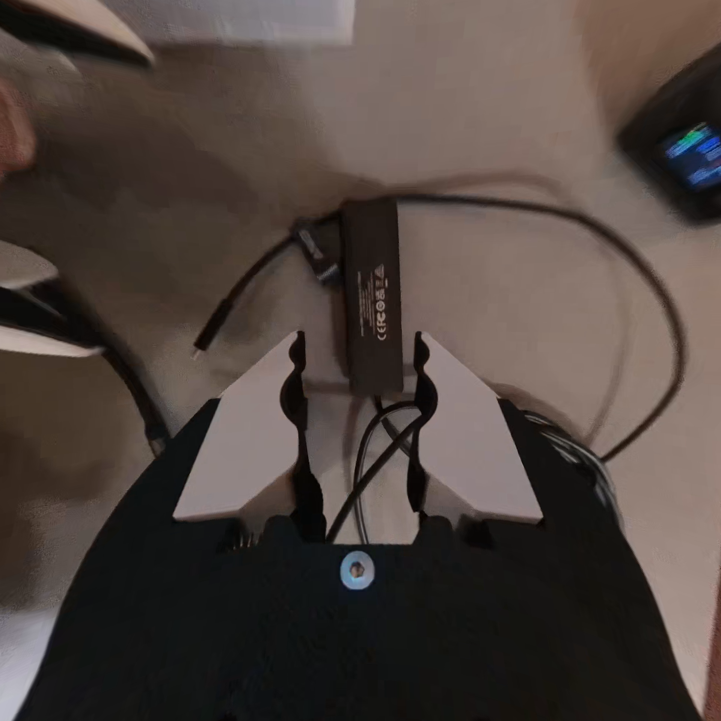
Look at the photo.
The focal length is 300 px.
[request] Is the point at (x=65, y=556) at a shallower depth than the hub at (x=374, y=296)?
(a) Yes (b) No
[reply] (b) No
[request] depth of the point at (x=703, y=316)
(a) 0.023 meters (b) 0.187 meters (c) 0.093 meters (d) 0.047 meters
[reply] (b) 0.187 meters
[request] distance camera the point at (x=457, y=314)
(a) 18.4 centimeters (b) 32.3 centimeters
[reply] (a) 18.4 centimeters
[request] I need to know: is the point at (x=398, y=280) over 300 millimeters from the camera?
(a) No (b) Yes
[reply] (a) No
